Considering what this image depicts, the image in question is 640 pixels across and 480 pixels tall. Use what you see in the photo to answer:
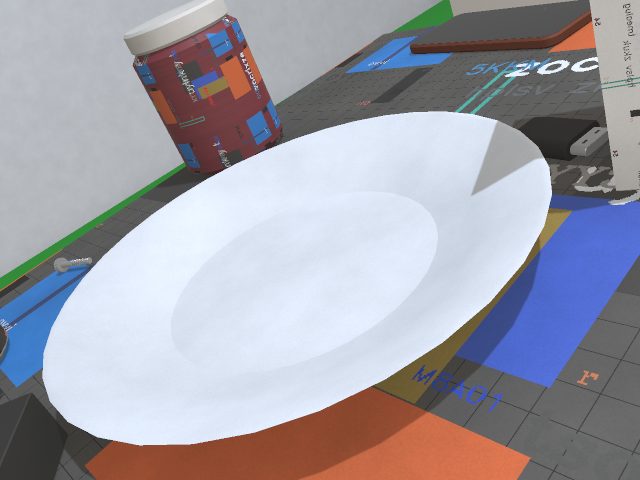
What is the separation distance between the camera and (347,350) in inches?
8.12

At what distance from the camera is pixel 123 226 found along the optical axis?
1.363ft

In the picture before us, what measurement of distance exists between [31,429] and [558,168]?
243 millimetres

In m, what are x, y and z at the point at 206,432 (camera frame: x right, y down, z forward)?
(-0.033, 0.056, 0.171)

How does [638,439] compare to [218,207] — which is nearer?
[638,439]

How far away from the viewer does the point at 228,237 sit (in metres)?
0.32

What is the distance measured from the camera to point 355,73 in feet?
1.72

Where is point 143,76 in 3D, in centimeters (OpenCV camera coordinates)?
(-12.1, -11.2, 40.1)

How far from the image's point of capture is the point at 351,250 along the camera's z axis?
0.874 feet

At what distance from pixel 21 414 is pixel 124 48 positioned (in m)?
2.67

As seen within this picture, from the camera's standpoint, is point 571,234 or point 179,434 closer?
point 179,434

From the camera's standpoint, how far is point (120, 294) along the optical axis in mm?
290

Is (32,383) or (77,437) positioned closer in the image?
(77,437)

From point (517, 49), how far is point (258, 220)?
0.765 ft

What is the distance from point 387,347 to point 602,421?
0.209 ft

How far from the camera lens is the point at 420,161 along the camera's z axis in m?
0.30

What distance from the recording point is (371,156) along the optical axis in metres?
0.32
